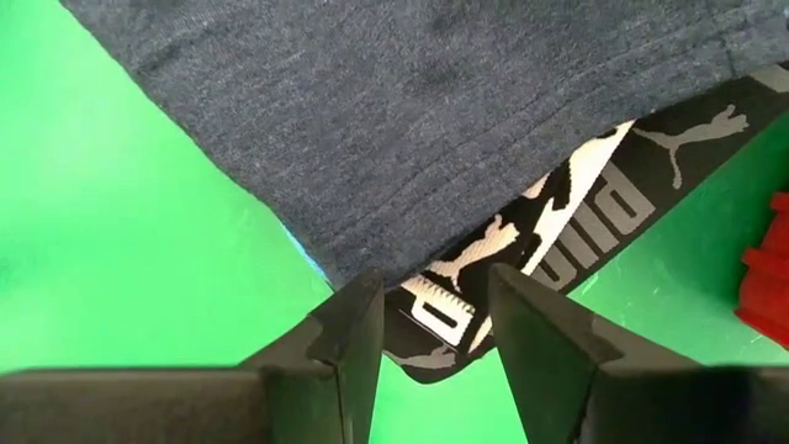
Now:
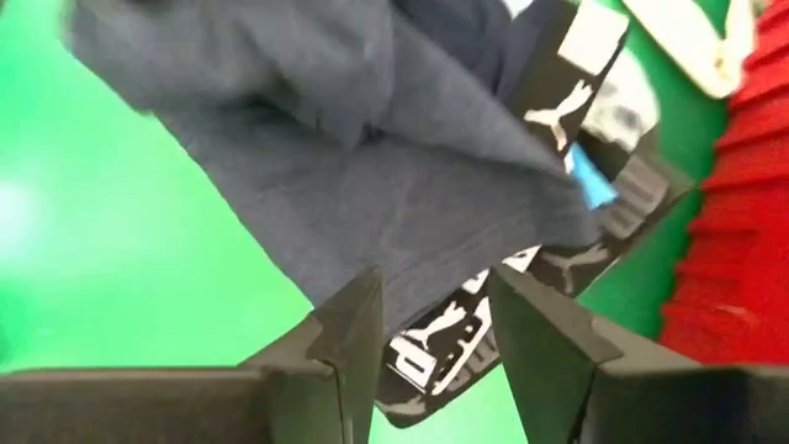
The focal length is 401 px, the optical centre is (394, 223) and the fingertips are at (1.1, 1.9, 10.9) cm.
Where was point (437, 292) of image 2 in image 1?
[472, 213]
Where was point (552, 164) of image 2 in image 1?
out of view
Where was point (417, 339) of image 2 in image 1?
[443, 276]
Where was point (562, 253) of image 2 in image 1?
[666, 129]
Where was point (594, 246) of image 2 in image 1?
[720, 113]
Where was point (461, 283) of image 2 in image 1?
[508, 194]
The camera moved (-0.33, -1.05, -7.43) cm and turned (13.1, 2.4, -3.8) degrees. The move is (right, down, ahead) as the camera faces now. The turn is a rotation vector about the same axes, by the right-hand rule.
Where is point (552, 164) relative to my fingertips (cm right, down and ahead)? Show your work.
In image 1: out of view, so can't triangulate
Depth by eye ≈ 17.5 cm
Right of the camera = (x - centre x) × depth / focal length = (552 - 394) × 17.5 / 401 = 6.9 cm
Down from the camera = (y - centre y) × depth / focal length = (164 - 223) × 17.5 / 401 = -2.6 cm
From the fingertips = (right, down, depth) - fingertips = (6.9, -2.6, 17.5) - (1.1, 1.9, 10.9) = (5.8, -4.5, 6.6) cm
Between the fingers? no
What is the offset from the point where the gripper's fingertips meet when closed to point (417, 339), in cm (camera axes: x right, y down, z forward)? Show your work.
In image 1: (443, 276)
Lens distortion: small
Without the rotation = (443, 276) rotated by (-13.1, -2.4, 3.8) degrees = (421, 376)
Shift in y = 376 - 339 = 37 px
Pixels from centre = 376 - 223 = 153 px
Depth = (focal length × move down - pixels from centre × move ahead) / shift = (401 × (-1.05) - 153 × (-7.43)) / 37 = (-421.05 - (-1136.79)) / 37 = 715.74 / 37 = 19.3 cm
Right of the camera = (x - centre x) × depth / focal length = (417 - 394) × 19.3 / 401 = 1.1 cm
Down from the camera = (y - centre y) × depth / focal length = (339 - 223) × 19.3 / 401 = 5.6 cm
From the fingertips = (right, down, depth) - fingertips = (1.1, 5.6, 19.3) - (1.1, 1.9, 10.9) = (0.0, 3.7, 8.4) cm
Between the fingers? no
